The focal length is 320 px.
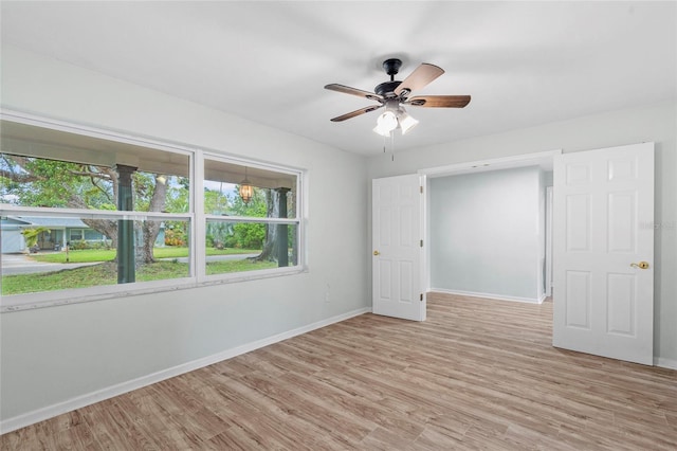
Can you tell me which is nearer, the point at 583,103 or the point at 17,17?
the point at 17,17

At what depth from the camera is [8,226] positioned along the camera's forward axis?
2188 millimetres

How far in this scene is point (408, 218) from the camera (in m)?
4.58

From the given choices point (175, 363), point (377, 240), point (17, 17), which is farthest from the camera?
point (377, 240)

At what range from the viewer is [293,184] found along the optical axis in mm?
4168

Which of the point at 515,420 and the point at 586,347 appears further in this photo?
the point at 586,347

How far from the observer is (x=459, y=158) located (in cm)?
426

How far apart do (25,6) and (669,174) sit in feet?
16.6

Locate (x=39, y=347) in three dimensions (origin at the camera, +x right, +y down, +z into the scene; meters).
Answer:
(-2.06, 0.84, 2.20)

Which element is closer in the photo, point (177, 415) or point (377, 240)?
point (177, 415)

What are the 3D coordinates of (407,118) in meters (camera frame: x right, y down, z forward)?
(0.52, -0.81, 2.42)

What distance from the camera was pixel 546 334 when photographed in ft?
12.9

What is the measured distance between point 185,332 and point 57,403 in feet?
3.08

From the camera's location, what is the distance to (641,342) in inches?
120

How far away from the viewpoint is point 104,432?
2.07 metres

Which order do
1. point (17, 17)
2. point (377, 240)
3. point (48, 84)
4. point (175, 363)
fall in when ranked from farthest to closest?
point (377, 240) > point (175, 363) > point (48, 84) > point (17, 17)

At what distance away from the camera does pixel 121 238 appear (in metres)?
2.70

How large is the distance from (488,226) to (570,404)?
402cm

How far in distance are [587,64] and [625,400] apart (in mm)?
2505

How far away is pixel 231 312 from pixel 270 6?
8.94 ft

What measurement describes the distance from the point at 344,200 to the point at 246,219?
1.62 meters

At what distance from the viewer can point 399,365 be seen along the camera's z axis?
3041mm

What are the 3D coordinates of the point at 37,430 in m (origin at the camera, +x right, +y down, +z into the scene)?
(-1.96, 1.34, 2.09)
